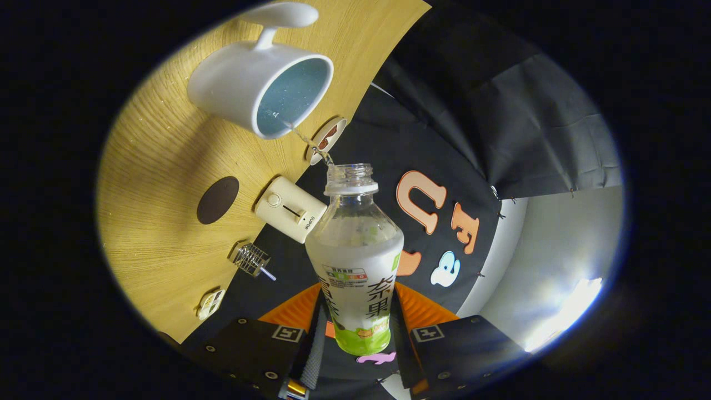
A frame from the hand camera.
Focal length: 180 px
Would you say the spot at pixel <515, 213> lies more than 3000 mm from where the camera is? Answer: No
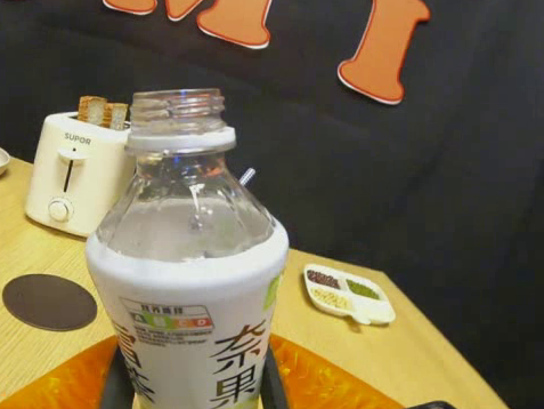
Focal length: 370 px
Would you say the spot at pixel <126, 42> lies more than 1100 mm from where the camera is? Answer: No
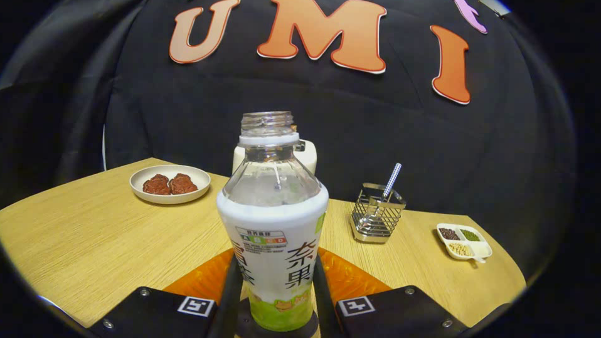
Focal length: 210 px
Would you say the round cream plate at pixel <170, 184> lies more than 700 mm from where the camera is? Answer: No
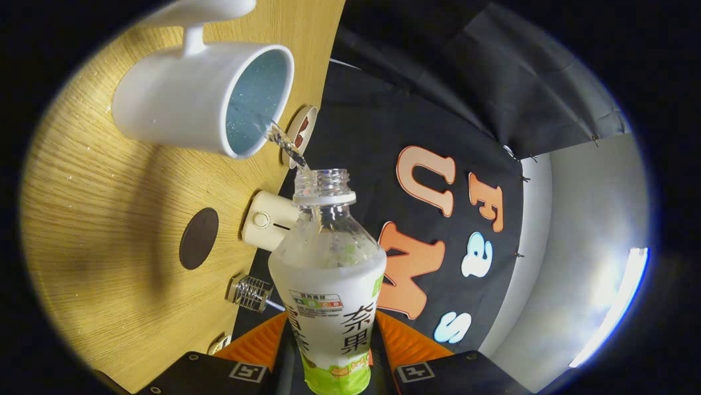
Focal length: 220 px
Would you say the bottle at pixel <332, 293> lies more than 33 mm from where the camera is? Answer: Yes
